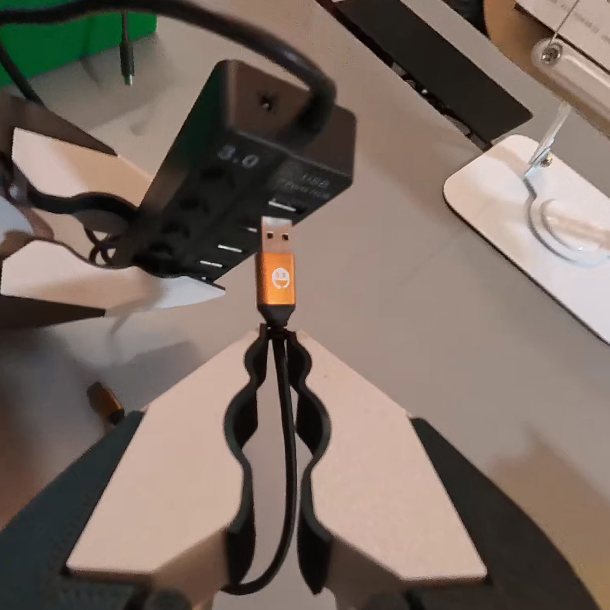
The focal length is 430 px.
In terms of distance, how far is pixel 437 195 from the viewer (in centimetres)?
44.3

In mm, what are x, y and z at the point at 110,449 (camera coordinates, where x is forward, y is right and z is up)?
(79, -38, -29)

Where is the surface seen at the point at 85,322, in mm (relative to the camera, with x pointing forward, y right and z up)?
(285, -149, -15)

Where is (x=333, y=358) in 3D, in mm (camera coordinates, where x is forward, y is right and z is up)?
(115, 7, -16)

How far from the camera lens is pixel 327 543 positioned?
6.5 centimetres

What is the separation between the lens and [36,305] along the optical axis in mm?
175

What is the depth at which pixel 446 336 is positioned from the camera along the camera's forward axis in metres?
0.353

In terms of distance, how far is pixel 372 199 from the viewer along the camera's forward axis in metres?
0.418

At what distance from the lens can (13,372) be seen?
0.836 ft

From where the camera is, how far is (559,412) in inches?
13.37

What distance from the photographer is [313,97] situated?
0.403ft

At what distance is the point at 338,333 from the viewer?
33.0cm
